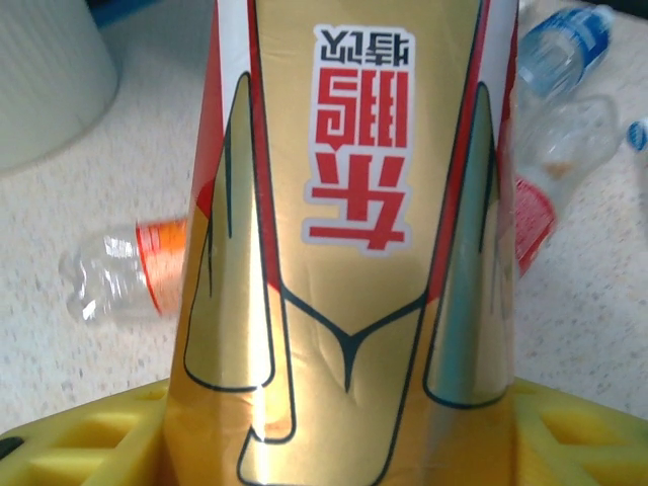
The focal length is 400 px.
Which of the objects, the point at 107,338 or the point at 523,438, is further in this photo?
the point at 107,338

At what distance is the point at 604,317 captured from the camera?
24.9 cm

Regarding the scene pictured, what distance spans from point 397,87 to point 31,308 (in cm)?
31.8

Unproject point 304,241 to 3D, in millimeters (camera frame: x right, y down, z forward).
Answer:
(-3, -1, 59)

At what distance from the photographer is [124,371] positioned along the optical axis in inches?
9.83

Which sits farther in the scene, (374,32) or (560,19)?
(560,19)

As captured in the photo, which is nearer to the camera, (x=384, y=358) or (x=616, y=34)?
(x=384, y=358)

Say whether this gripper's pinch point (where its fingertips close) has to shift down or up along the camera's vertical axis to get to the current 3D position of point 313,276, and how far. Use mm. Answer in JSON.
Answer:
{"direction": "up", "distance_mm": 30}

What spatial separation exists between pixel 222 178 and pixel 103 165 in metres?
0.354

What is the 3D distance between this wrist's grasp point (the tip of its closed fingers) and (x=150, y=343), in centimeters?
20.5

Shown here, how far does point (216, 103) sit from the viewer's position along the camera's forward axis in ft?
0.215

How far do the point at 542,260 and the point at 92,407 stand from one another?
0.924 feet

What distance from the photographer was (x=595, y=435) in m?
0.063

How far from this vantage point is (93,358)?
0.255 m

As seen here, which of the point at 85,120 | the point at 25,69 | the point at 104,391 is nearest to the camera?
the point at 104,391

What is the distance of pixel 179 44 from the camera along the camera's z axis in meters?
0.466

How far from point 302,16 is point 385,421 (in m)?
0.063

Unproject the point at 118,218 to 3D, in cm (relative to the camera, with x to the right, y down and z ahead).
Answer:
(-16.8, -2.4, 32.1)

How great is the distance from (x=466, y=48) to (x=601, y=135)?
1.165 feet

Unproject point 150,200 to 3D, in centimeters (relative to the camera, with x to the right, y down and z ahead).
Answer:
(-14.6, -3.8, 32.9)

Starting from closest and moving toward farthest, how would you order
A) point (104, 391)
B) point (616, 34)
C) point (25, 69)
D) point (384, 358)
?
point (384, 358)
point (104, 391)
point (25, 69)
point (616, 34)

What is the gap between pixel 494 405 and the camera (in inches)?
2.40

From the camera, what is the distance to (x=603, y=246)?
0.278 meters

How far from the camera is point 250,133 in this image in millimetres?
62

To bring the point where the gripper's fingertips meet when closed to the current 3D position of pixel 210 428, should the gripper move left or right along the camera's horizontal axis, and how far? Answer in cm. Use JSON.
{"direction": "left", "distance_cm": 1.9}

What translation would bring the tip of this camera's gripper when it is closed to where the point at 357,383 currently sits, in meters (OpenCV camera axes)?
(0.003, -0.015, -0.037)

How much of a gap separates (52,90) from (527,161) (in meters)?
0.407
